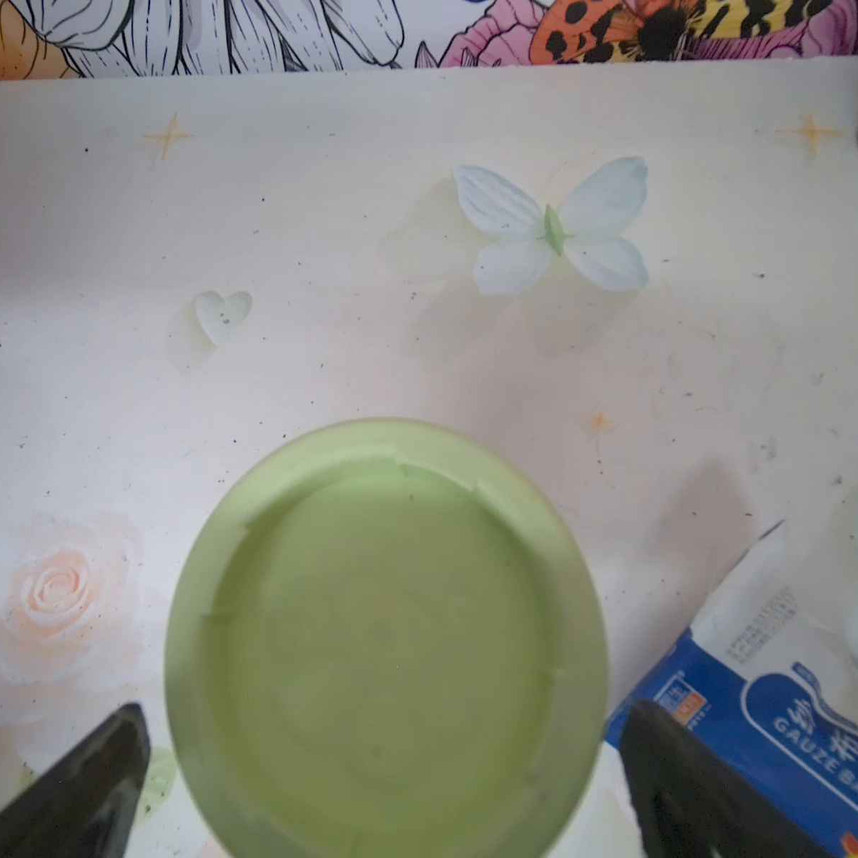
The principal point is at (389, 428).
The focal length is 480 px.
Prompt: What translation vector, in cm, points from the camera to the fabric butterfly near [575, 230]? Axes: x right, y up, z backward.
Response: 10.4, 11.0, -25.9

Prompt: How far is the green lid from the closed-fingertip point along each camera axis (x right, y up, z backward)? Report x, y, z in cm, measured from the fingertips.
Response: 0.0, 1.4, 0.5

